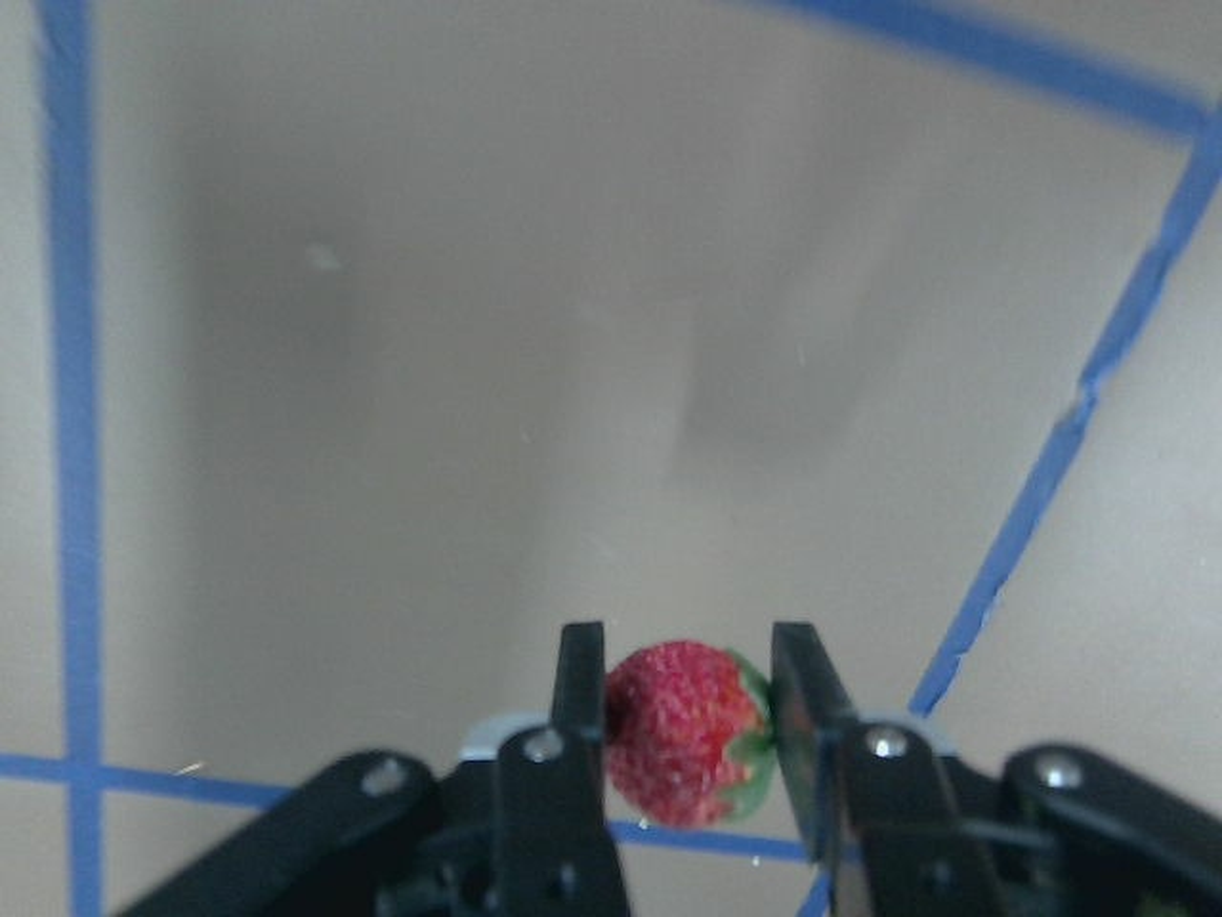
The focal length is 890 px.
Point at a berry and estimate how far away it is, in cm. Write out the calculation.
Location: (680, 730)
Endpoints: (691, 640), (691, 828)
Size in the image = 828 - 640 = 188 px
Physical size: about 3.2 cm
Distance from the camera = focal length * physical size / size in the image = 890 * 3.2 / 188 = 15.1 cm
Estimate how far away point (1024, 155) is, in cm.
19.8
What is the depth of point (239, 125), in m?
0.179
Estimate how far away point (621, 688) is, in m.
0.160
